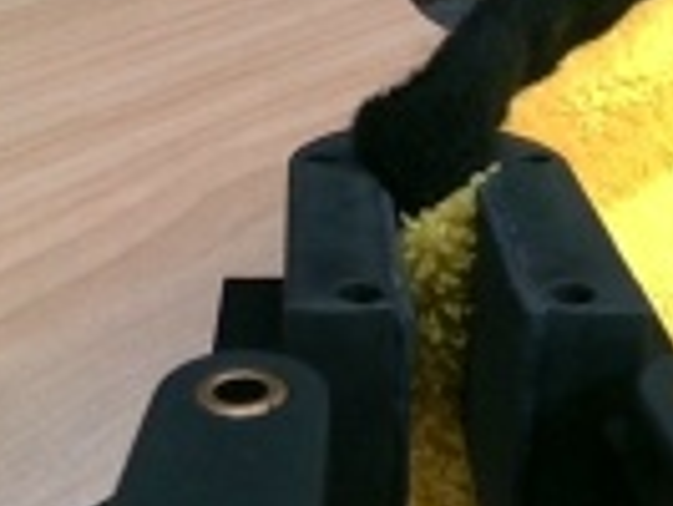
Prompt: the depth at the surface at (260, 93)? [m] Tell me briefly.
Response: The range from the camera to the surface at (260, 93) is 0.319 m.

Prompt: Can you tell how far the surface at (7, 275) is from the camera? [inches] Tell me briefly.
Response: The depth of the surface at (7, 275) is 10.3 in.

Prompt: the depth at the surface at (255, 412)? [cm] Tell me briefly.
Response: Measured from the camera, the surface at (255, 412) is 7.1 cm away.

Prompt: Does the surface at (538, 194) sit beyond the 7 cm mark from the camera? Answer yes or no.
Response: Yes.

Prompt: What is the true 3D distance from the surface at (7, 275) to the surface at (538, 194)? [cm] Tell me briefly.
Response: The surface at (7, 275) and the surface at (538, 194) are 19.3 cm apart.

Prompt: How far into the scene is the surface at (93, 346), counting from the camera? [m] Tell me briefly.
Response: The camera is separated from the surface at (93, 346) by 0.256 m.

